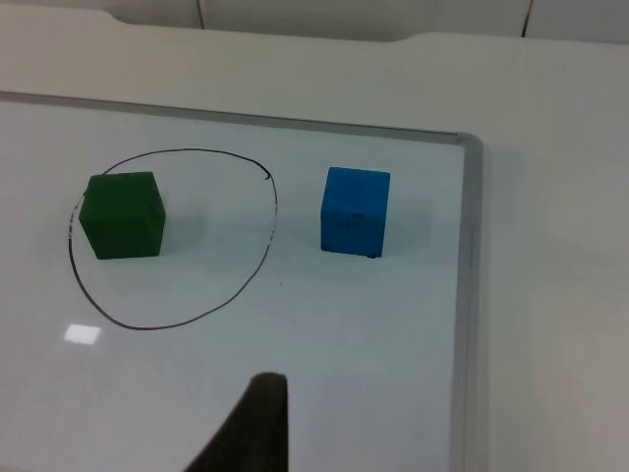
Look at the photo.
Question: Estimate the green cube @ <123, 213>'s real width, not how big it looks in the image. Give it in m. Number only.
Answer: 0.067

Question: What's the grasp width for the blue cube @ <354, 209>? Give it in m. Number only.
Answer: 0.048

Question: Next, the distance between the blue cube @ <354, 209> and the green cube @ <123, 213>. Give it in m. Number only.
Answer: 0.172

Question: Depth estimate for the blue cube @ <354, 209>, please. Give it in m. Number only.
Answer: 0.439

Question: I want to know how far the green cube @ <123, 213> is from the camera. Give it in m. Number only.
Answer: 0.448

